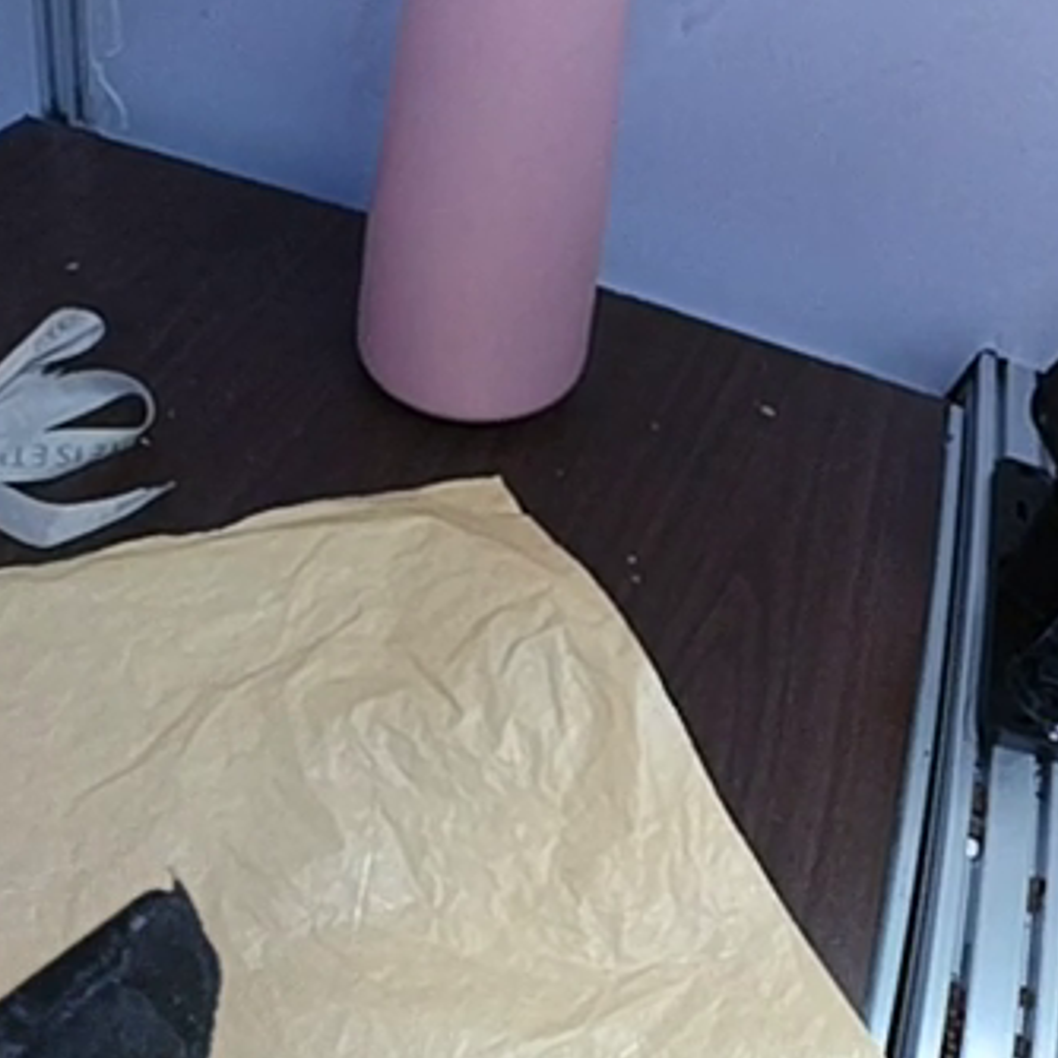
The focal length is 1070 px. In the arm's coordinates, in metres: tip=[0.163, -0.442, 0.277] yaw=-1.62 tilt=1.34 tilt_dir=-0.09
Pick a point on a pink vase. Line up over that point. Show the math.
Pink vase: pixel (508, 61)
Going straight down, the gripper lands: below the picture
Gap right in the picture ≈ -0.050 m
Gap up in the picture ≈ 0.366 m
Picture right, in the arm's axes = (cos(yaw), sin(yaw)) = (cos(-1.62), sin(-1.62)) = (-0.049, -0.999)
Picture up, in the arm's axes = (-sin(yaw), cos(yaw)) = (0.999, -0.049)
Move = gap right × picture right + gap up × picture up = -0.050 × (-0.049, -0.999) + 0.366 × (0.999, -0.049) = (0.368, 0.032) m
Target = tip + move = (0.163, -0.442) + (0.368, 0.032) = (0.531, -0.410) m
Length of the move = √(0.368² + 0.032²) = 0.369 m
Lined up before moving (within 0.02 m)? 0.369 ≥ 0.02, so no
